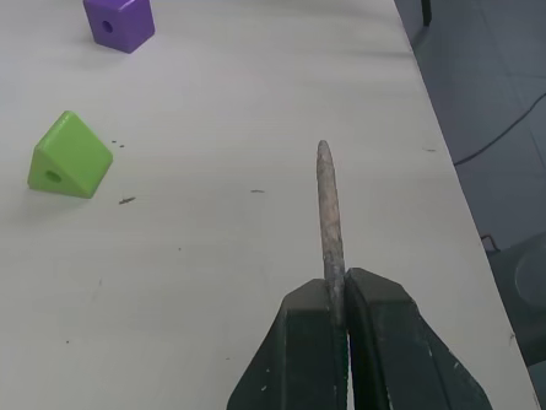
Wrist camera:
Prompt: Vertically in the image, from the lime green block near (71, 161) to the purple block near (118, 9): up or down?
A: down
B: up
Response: B

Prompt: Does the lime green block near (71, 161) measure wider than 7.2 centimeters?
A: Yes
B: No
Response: B

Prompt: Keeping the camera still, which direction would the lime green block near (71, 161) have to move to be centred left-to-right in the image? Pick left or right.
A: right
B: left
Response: A

